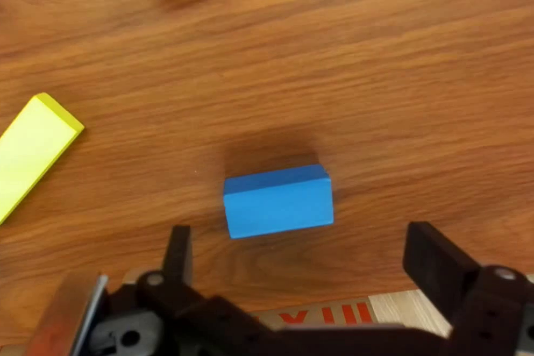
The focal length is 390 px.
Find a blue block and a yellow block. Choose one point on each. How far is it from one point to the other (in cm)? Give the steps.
Blue block: at (277, 200), depth ≈ 21.8 cm
Yellow block: at (43, 130), depth ≈ 22.0 cm
Offset across the image ≈ 13.6 cm
Depth offset = 22.0 - 21.8 = 0.2 cm
Distance = √(offset across the image² + depth offset²) = √(13.6² + 0.2²) = 13.6 cm
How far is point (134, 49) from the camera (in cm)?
21.8
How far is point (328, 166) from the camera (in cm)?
24.2
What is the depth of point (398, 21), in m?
0.21
